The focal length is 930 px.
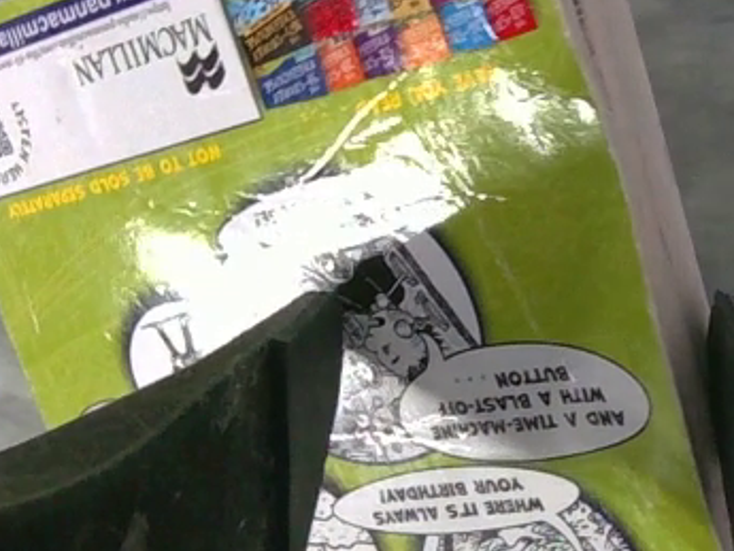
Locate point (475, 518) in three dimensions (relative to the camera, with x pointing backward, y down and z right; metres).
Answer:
(-0.151, 0.039, 0.018)

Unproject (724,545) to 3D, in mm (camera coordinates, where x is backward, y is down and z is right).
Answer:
(-132, 40, 53)

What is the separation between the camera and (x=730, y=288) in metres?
0.144

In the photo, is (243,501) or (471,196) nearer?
(243,501)

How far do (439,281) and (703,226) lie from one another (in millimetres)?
44

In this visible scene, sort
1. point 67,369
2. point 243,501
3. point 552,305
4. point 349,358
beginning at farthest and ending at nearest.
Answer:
1. point 67,369
2. point 349,358
3. point 552,305
4. point 243,501

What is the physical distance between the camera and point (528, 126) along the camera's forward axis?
0.413ft

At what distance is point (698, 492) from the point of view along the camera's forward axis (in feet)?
0.428

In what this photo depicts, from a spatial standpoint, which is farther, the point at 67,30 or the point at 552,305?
the point at 67,30

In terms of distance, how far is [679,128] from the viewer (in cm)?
14.0

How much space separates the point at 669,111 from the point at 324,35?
0.179ft

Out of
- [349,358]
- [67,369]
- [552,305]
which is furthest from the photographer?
[67,369]

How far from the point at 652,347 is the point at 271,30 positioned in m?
0.073

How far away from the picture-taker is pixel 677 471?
0.131 metres

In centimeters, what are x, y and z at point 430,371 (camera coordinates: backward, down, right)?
(-14.6, 1.5, 1.0)

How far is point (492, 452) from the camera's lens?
14.5 cm

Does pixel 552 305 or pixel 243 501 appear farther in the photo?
pixel 552 305

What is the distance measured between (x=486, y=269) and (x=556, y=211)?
0.047 ft

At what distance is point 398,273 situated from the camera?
0.143 metres

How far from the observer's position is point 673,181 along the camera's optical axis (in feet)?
0.458

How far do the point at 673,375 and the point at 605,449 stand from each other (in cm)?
1.6

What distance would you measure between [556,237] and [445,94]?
2.6cm

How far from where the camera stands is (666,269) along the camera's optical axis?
0.132 meters
